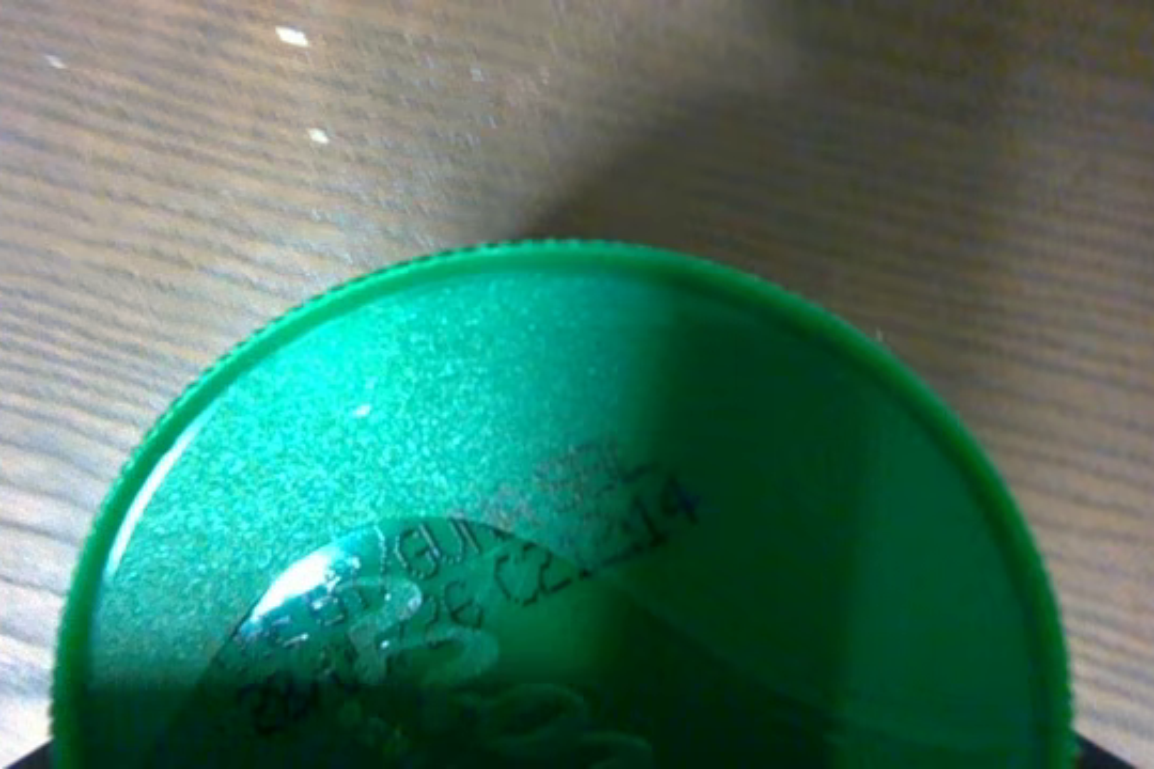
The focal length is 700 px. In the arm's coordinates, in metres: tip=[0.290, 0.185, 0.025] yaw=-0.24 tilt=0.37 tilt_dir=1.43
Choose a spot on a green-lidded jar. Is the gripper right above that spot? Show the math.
Green-lidded jar: pixel (556, 515)
Going straight down, the gripper lands at: (541, 635)
Error right in the image ≈ 0.003 m
Error up in the image ≈ 0.023 m
Image right, in the arm's axes = (cos(yaw), sin(yaw)) = (cos(-0.24), sin(-0.24)) = (0.971, -0.238)
Image up, in the arm's axes = (-sin(yaw), cos(yaw)) = (0.238, 0.971)
Move = error right × image right + error up × image up = 0.003 × (0.971, -0.238) + 0.023 × (0.238, 0.971) = (0.008, 0.022) m
Goal = tip + move = (0.290, 0.185) + (0.008, 0.022) = (0.298, 0.207) m
Length of the move = √(0.008² + 0.022²) = 0.023 m
Lined up (within 0.02 m)? 0.023 ≥ 0.02, so no
